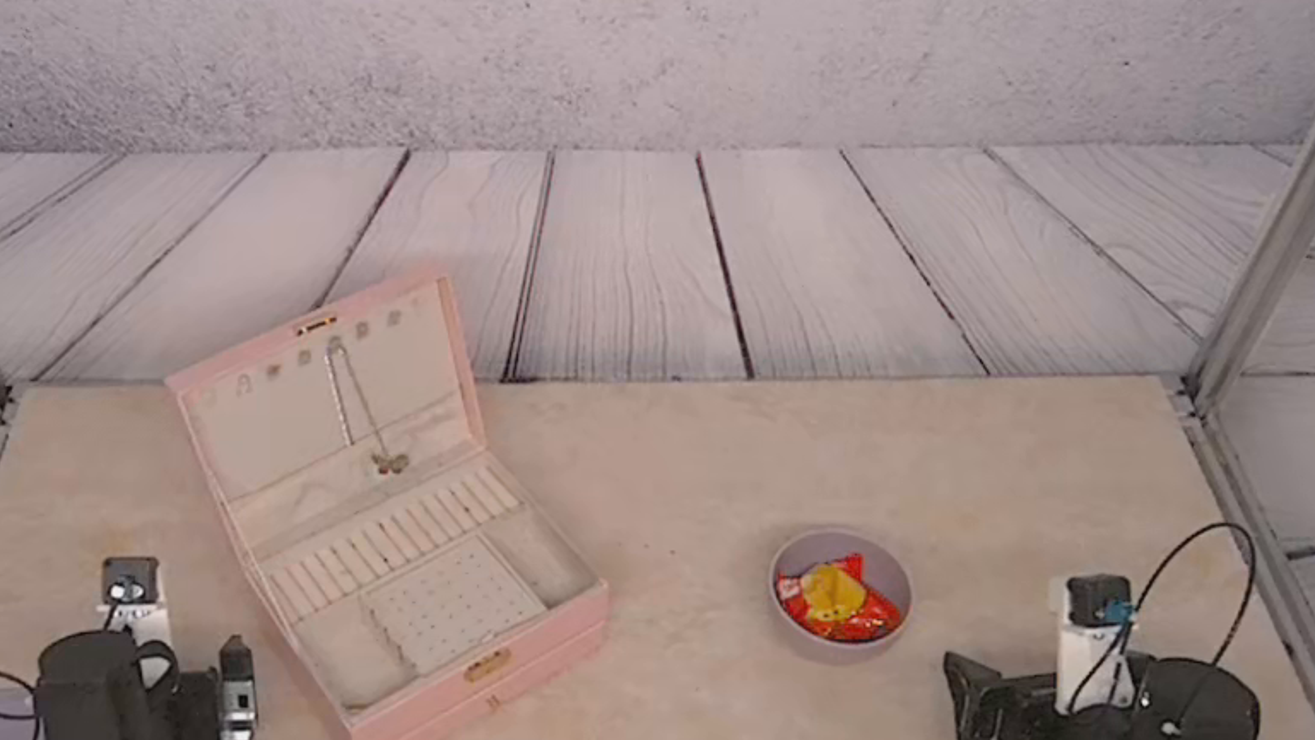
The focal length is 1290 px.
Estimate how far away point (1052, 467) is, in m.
1.184
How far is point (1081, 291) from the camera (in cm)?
119.4
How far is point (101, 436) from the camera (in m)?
1.227
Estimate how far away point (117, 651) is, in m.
0.760
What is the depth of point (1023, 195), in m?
1.113
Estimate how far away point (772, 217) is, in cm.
112.7
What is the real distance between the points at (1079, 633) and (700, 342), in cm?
50.2
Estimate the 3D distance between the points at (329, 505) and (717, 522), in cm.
34.2
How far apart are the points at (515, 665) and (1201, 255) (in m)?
0.728
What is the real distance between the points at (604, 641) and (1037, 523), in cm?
40.6
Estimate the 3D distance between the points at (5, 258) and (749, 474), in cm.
69.5
